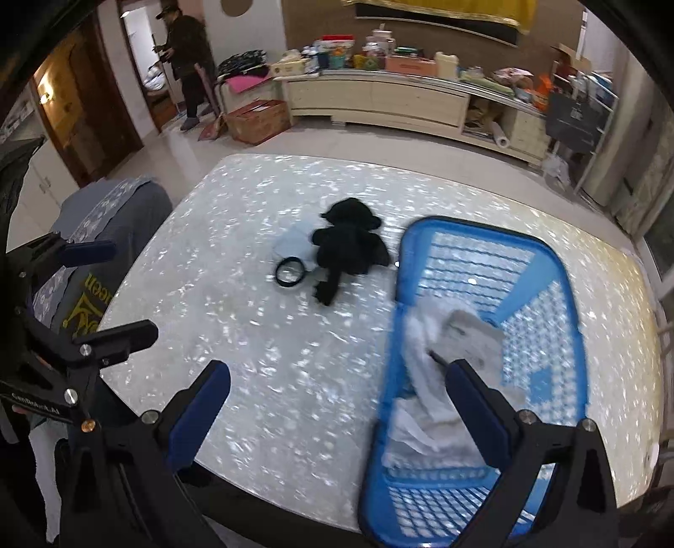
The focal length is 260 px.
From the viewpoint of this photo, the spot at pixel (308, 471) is 9.3 inches away.
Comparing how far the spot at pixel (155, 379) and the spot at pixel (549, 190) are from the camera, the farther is the spot at pixel (549, 190).
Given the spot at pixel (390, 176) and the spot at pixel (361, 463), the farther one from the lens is the spot at pixel (390, 176).
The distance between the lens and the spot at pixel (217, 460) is 9.5 inches.
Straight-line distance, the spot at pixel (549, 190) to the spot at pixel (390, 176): 55.8 inches.
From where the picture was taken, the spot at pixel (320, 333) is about 12.6 inches away.
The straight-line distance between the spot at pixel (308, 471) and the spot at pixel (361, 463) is 2.4 inches.
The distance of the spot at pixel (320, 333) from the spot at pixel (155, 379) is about 10.3 inches.
